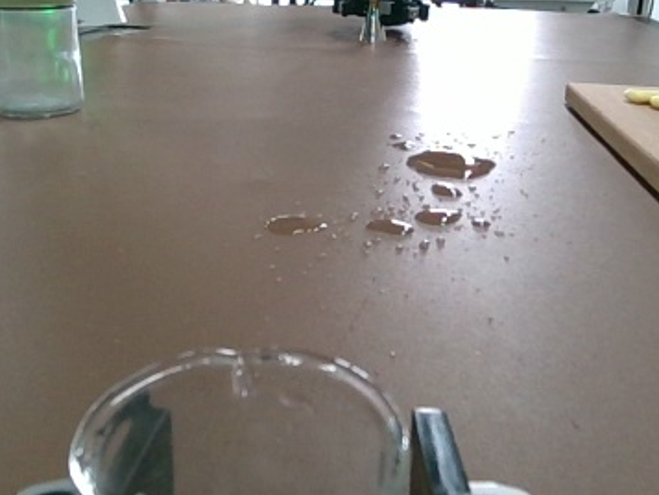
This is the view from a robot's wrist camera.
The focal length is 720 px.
Looking at the spot at (x=196, y=429) and the spot at (x=626, y=447), the camera sits closer to the spot at (x=196, y=429).
Seen from the camera, of the spot at (x=143, y=325) and the spot at (x=541, y=96) the further one is the spot at (x=541, y=96).
From where the picture was taken, the spot at (x=24, y=377) is about 22.5 cm away.
The spot at (x=305, y=220) has a depth from the camera of 35.7 cm.
The z-distance from the camera to the spot at (x=335, y=120) is 56.0 cm.
The direct distance between the spot at (x=626, y=447) and the spot at (x=196, y=429) works out to 11.8 cm.
The spot at (x=335, y=120) and the spot at (x=541, y=96) are 22.9 cm apart.
